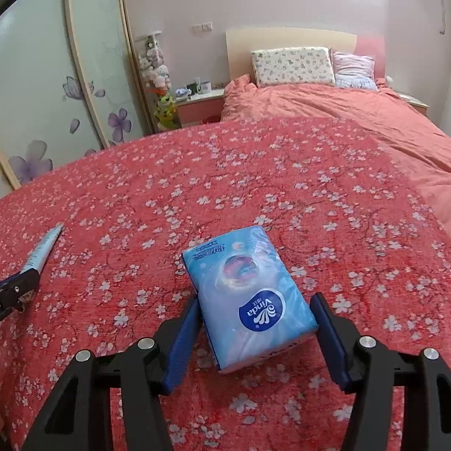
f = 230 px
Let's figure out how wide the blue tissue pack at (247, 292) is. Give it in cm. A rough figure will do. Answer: I'd put it at 5 centimetres.
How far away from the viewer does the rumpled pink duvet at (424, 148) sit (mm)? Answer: I'd estimate 794 millimetres.
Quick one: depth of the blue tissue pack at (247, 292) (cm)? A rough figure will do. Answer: Somewhere near 10 centimetres.
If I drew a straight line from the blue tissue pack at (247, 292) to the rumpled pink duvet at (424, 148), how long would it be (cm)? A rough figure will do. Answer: Roughly 114 centimetres.
